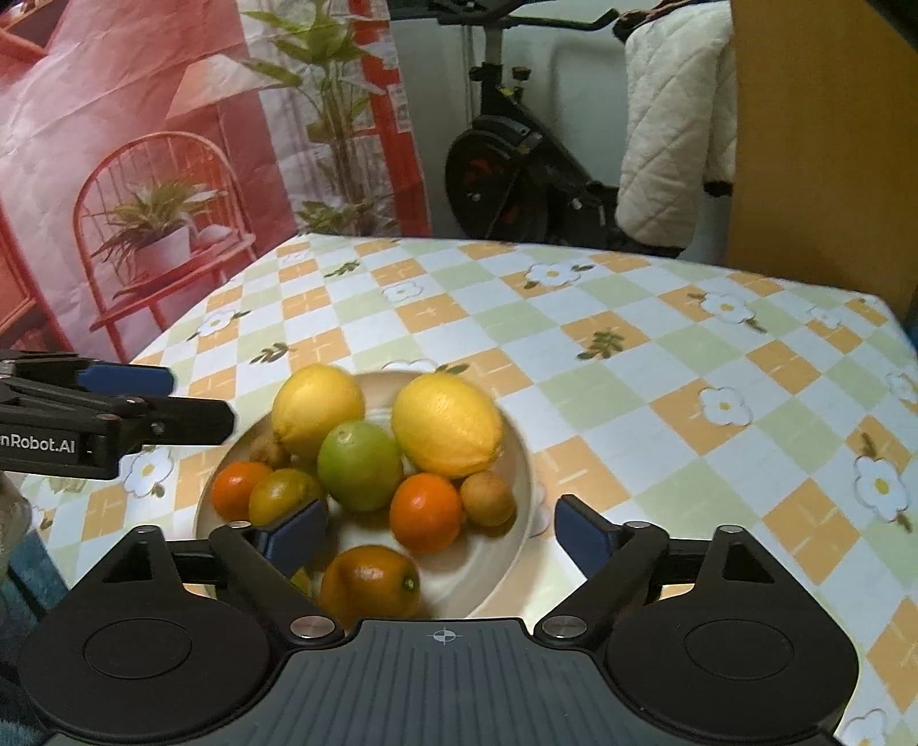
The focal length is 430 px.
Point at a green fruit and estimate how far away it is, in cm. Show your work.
Pixel: (360, 474)
Endpoints: (339, 502), (381, 427)
Size in pixels = sqrt((381 - 339)^2 + (502 - 427)^2) = 86 px
Actual size ≈ 4.6 cm
Depth = focal length * actual size / size in pixels = 430 * 4.6 / 86 = 23.0 cm
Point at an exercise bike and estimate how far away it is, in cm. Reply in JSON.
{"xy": [505, 173], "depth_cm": 113.7}
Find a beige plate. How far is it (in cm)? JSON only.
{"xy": [520, 459], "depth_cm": 21.9}
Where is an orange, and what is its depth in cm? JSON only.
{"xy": [370, 586], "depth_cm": 16.4}
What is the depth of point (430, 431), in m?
0.216
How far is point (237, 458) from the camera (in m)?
0.259
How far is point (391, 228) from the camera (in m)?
1.139
